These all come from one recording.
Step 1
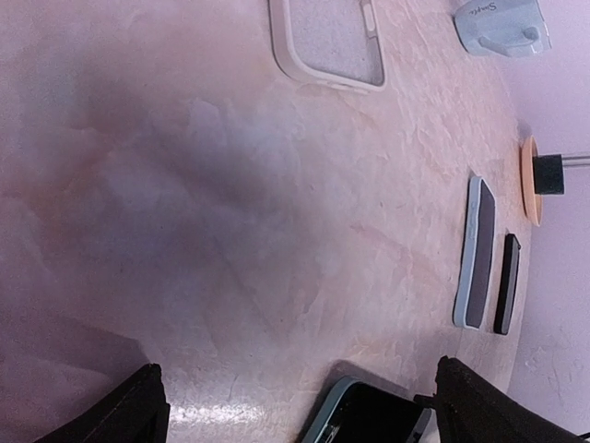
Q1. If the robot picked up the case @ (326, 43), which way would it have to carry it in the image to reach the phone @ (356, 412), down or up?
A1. down

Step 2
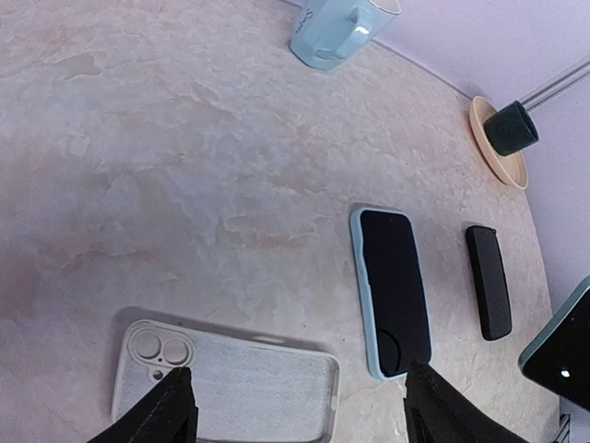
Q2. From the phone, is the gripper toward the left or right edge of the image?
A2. left

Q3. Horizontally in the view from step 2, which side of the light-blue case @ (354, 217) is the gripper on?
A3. left

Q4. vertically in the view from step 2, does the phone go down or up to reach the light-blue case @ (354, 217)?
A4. up

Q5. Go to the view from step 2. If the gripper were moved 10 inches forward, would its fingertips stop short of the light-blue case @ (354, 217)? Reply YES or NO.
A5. NO

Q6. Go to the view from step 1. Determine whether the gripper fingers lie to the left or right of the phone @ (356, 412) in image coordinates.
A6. left

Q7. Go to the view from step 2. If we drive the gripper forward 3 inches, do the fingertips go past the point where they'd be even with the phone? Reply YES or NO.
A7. NO

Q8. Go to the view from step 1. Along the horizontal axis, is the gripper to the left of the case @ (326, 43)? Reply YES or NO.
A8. YES

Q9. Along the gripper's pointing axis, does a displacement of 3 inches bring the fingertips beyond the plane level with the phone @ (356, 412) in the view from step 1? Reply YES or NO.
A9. YES

